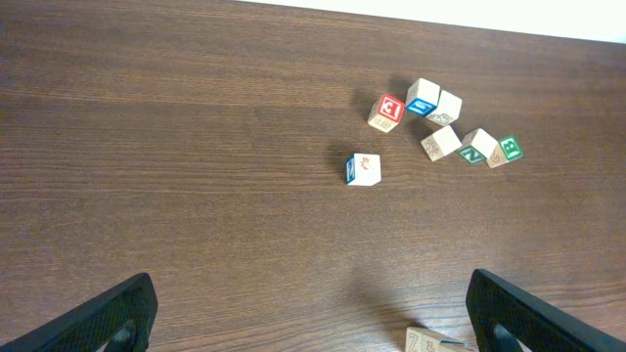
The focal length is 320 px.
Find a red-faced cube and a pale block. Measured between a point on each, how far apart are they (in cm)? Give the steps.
Red-faced cube: at (387, 109), depth: about 38.2 cm
Pale block: at (444, 115), depth: about 40.9 cm
Gap across the image: about 8.0 cm
Depth gap = 40.9 - 38.2 = 2.7 cm
Distance = sqrt(gap across the image^2 + depth gap^2) = sqrt(8.0^2 + 2.7^2) = 8.4 cm
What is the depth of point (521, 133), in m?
0.468
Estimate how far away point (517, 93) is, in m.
0.487
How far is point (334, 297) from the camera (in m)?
0.342
